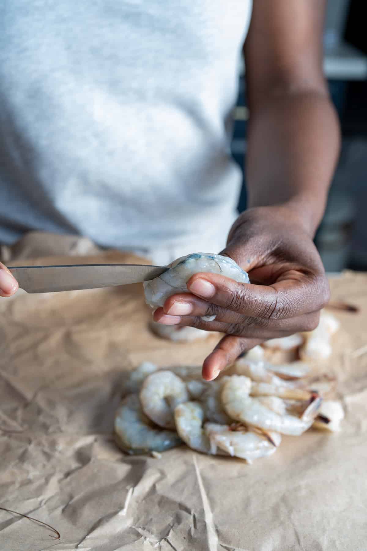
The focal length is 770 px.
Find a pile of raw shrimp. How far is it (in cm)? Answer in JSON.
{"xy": [223, 407], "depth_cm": 67.6}
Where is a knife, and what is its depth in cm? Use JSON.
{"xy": [82, 276], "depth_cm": 59.0}
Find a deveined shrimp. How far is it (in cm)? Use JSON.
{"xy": [260, 411], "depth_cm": 65.5}
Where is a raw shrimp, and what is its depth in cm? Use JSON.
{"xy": [186, 271], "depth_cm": 59.0}
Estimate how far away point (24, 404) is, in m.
0.719
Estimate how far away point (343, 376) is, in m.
0.760
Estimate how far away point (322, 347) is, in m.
0.782
